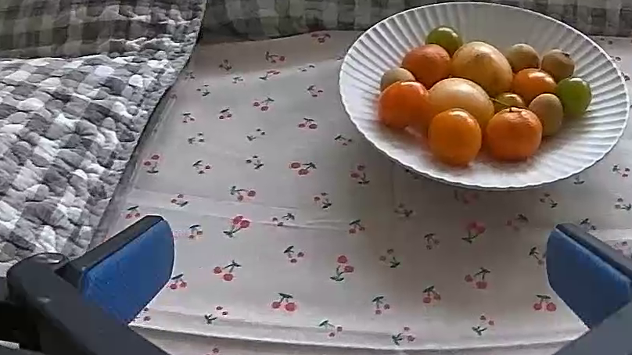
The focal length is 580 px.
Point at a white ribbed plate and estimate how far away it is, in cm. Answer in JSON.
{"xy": [583, 140], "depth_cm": 37.1}
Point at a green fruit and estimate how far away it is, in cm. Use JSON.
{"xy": [571, 90], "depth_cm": 39.2}
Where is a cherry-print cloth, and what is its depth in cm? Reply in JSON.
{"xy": [323, 263], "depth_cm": 33.9}
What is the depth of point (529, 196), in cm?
37.7
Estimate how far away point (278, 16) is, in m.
0.515
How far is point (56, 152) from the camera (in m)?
0.349
